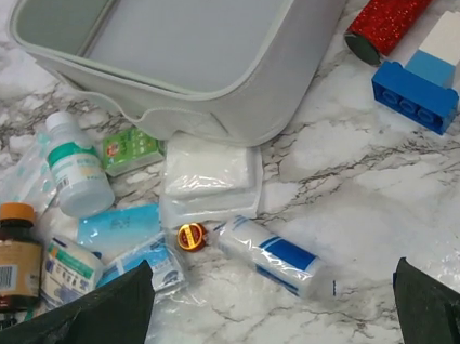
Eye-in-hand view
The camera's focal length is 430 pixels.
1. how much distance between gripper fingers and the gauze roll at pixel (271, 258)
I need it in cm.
Estimated at 16.4 cm.
